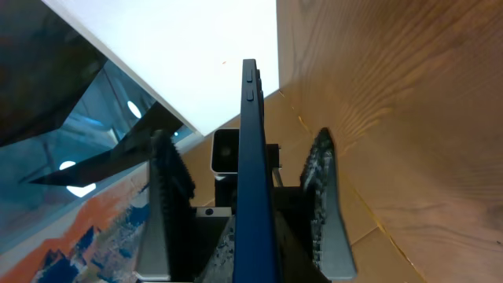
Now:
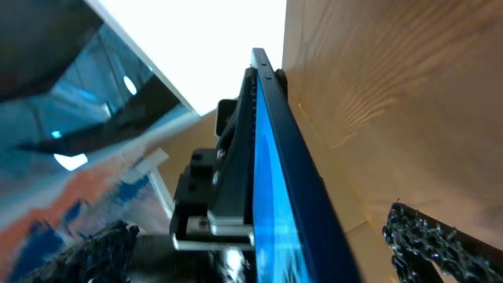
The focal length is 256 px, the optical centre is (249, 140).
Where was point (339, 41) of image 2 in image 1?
[329, 57]
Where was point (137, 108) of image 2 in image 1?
[143, 132]
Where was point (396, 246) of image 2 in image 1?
on the gripper
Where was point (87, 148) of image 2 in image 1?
[97, 178]
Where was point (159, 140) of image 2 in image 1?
hidden
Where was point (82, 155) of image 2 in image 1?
[93, 184]
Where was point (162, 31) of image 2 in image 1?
[161, 61]
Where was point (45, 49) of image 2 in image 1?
[52, 83]
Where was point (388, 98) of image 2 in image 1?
[381, 109]
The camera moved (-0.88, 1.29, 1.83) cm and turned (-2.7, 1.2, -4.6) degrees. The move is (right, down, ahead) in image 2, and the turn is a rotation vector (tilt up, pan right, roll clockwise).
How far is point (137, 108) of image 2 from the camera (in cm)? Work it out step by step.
Match in image 1: (143, 132)
Lens distortion: small
Corrected for the turn = (143, 132) rotated by (2.7, -1.2, 4.6) degrees = (138, 111)
Disparity in y = 111 - 108 = 3 px, too small to triangulate
Estimated depth: about 94.0 cm
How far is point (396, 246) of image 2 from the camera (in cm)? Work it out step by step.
Match in image 1: it moves with the camera, so can't triangulate
Estimated depth: about 8.7 cm
